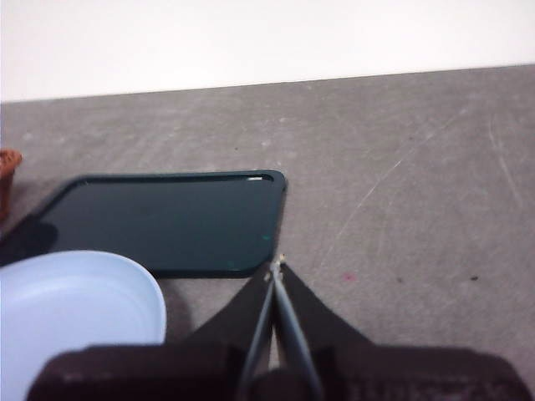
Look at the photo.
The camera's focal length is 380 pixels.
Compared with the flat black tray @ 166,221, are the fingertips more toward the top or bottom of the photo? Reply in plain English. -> The fingertips are closer to the bottom edge than the flat black tray @ 166,221.
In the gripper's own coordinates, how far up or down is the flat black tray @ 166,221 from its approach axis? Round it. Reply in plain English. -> It's 0.08 m down.
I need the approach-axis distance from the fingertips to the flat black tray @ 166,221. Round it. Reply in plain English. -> Around 0.23 m forward.
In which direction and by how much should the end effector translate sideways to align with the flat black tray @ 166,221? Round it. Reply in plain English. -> Best guess: 0.11 m left.
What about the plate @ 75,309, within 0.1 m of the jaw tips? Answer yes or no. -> no
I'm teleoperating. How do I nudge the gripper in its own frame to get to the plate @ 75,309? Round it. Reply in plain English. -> Move the gripper 0.15 m left, 0.11 m down and 0.14 m forward.
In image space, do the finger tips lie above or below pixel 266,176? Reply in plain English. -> In the picture, the finger tips are below pixel 266,176.
